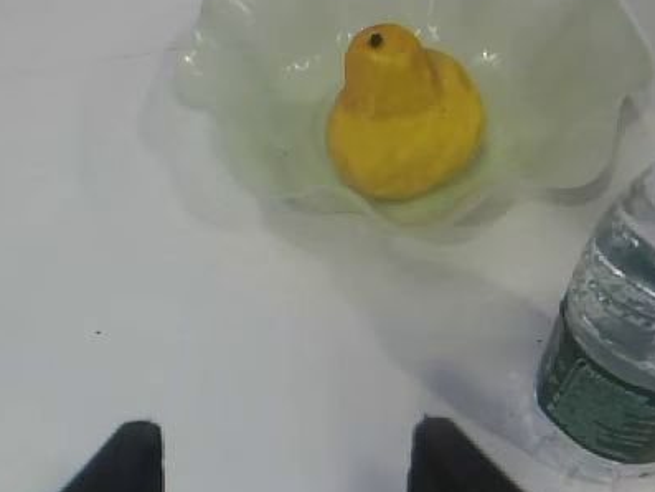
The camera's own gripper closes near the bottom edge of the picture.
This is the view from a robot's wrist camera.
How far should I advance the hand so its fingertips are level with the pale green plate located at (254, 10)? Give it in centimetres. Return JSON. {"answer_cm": 35.4}
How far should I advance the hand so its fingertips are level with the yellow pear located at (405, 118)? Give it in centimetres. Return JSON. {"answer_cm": 25.6}
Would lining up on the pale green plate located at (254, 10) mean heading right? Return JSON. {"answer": false}
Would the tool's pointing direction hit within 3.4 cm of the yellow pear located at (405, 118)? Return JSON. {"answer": false}
